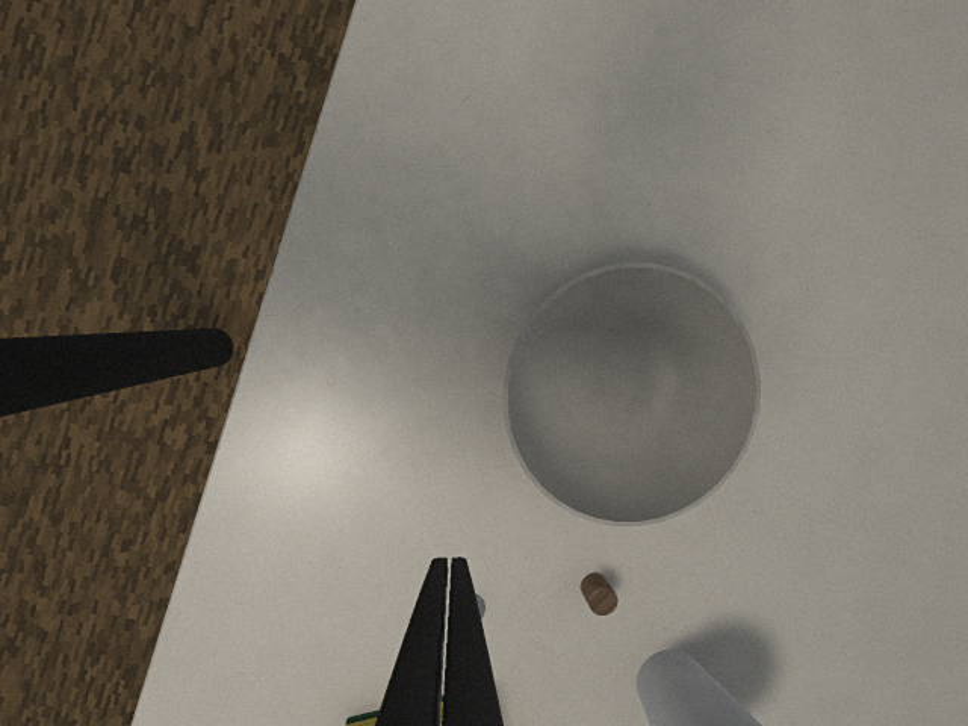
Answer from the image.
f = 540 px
Q: The bowl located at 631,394: still ahead of the fingertips after they advance 60 cm in the direction they face? True or false?
A: false
Q: The cylinder: still ahead of the fingertips after they advance 30 cm in the direction they face? True or false?
A: false
Q: Pixel 381,569: still ahead of the fingertips after they advance 30 cm in the direction they face? True or false?
A: false
